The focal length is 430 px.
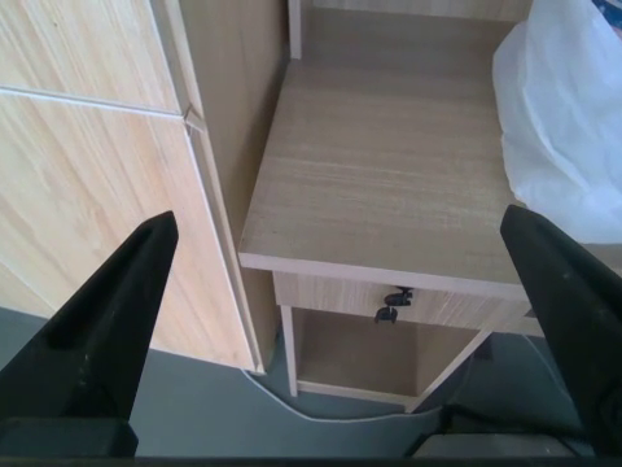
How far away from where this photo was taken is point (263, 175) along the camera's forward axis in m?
0.47

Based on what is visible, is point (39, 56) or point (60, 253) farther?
point (60, 253)

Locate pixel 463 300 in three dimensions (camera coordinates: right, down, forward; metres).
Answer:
(0.164, 0.072, 0.465)

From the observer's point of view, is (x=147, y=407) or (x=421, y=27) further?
(x=147, y=407)

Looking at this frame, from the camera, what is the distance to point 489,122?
528 millimetres

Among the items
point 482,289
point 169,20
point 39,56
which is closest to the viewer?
point 169,20

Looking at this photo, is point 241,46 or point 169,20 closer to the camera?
point 169,20

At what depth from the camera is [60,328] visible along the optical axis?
84mm

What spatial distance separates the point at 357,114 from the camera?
1.727 ft

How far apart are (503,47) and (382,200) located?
25.8 cm

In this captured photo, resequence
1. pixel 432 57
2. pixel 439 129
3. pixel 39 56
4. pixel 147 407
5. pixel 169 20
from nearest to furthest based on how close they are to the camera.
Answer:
1. pixel 169 20
2. pixel 39 56
3. pixel 439 129
4. pixel 432 57
5. pixel 147 407

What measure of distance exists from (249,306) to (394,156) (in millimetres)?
348

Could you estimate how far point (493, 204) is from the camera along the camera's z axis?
45.3 cm

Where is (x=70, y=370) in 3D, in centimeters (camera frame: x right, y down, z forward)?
(-4.4, 2.5, 7.5)

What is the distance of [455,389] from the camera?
101.2 cm

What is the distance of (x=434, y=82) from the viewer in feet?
1.87

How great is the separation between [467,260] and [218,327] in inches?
19.15

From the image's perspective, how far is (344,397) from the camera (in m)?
0.99

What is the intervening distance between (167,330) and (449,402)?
0.66m

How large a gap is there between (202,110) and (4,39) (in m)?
0.16

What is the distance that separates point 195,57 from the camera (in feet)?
1.11

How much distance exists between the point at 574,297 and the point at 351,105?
47.3 cm

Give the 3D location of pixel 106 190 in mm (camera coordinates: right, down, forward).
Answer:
(-228, -48, 470)
